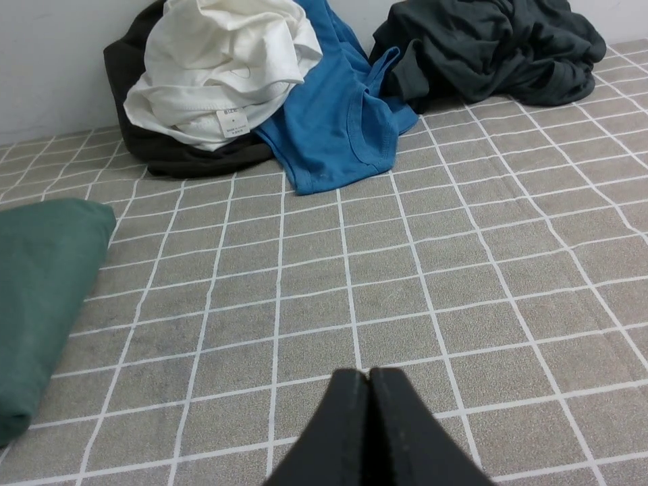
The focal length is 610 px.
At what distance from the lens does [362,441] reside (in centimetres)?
9.0

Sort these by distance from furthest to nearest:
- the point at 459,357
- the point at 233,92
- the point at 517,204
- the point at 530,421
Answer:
the point at 233,92, the point at 517,204, the point at 459,357, the point at 530,421

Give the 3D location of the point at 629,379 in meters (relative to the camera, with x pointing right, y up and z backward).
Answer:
(0.152, -0.068, -0.299)

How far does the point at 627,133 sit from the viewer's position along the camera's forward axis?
0.525 meters

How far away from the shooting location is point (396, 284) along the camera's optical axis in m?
0.398

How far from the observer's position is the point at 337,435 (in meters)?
0.088

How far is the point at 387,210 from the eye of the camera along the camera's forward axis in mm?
482

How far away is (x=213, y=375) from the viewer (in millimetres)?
354

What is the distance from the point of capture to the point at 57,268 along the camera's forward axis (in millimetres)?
401

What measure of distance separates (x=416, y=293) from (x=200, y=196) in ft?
0.831

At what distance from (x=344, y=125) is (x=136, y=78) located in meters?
0.239

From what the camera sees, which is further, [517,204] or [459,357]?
[517,204]

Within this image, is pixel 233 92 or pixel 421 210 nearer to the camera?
pixel 421 210

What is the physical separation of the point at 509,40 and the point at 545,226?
26.5cm

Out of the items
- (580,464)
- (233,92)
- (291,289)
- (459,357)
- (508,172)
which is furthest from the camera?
(233,92)

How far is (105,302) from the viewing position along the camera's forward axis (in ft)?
1.437

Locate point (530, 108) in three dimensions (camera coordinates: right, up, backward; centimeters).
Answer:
(20.5, 13.4, -60.5)

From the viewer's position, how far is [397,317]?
0.369m

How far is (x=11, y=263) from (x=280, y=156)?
0.263 metres

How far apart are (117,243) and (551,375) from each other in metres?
0.355

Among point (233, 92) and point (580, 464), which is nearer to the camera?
point (580, 464)

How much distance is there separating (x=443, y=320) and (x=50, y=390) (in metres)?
0.236

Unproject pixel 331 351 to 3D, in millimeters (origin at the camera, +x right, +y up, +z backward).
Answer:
(5, -63, -354)
